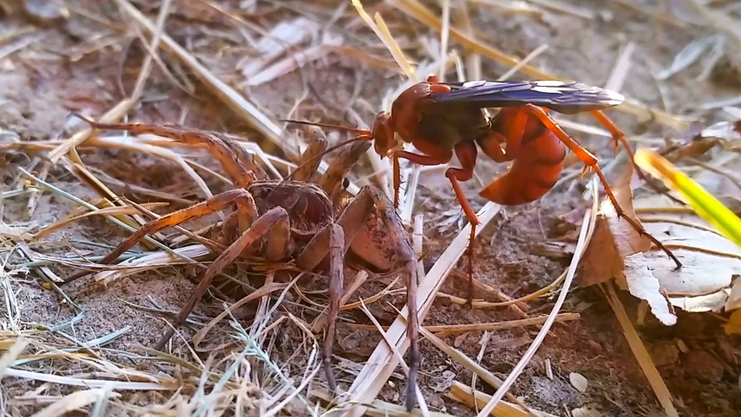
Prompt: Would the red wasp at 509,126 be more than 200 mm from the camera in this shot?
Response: no

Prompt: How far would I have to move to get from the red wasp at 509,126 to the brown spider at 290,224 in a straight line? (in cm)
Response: about 2.6 cm

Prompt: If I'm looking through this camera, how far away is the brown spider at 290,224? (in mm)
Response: about 114 mm

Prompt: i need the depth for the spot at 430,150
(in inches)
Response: about 4.6 in

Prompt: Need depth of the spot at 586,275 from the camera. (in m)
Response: about 0.118 m

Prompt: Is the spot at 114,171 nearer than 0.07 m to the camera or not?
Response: no

